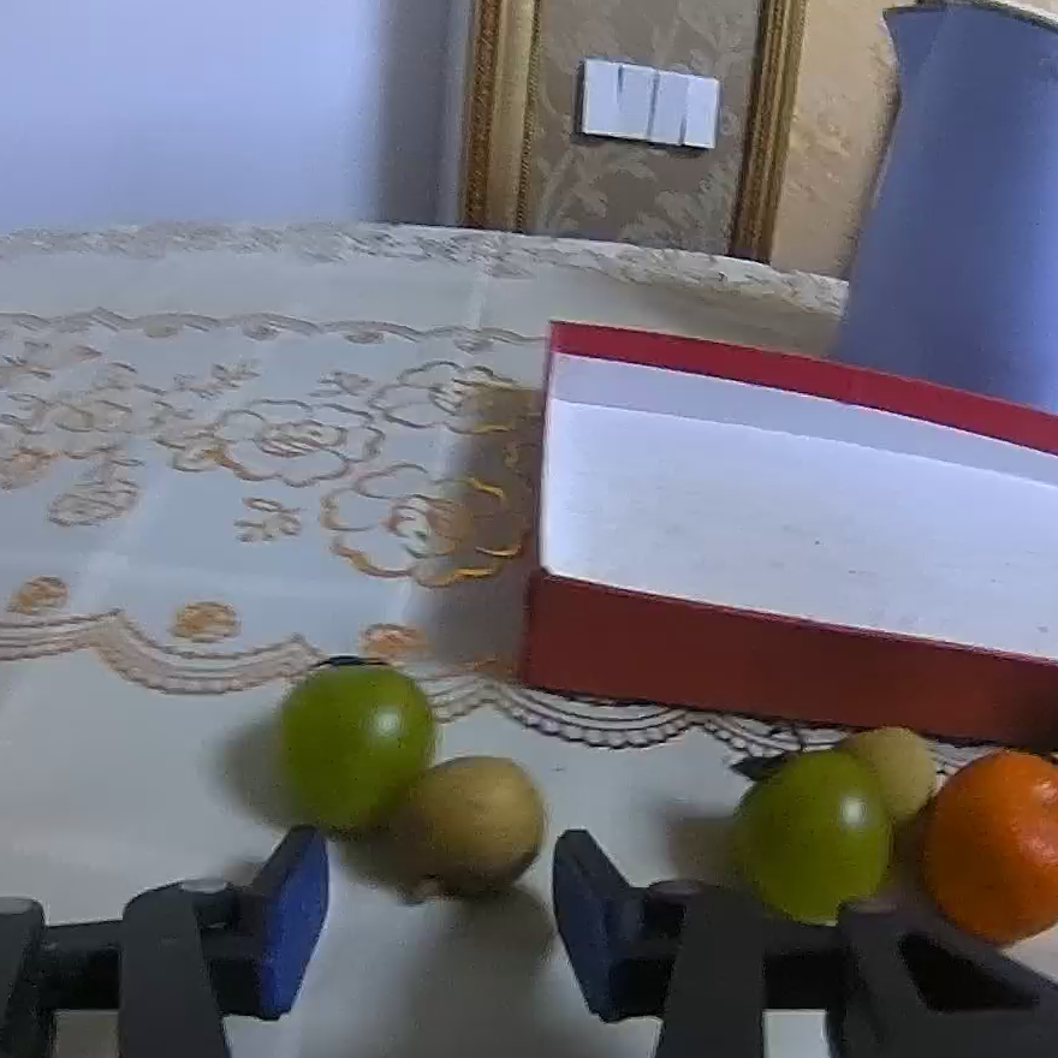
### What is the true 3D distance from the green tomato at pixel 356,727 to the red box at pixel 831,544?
19.4 cm

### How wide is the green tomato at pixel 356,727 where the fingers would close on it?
3.1 cm

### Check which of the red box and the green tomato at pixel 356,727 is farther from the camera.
The red box

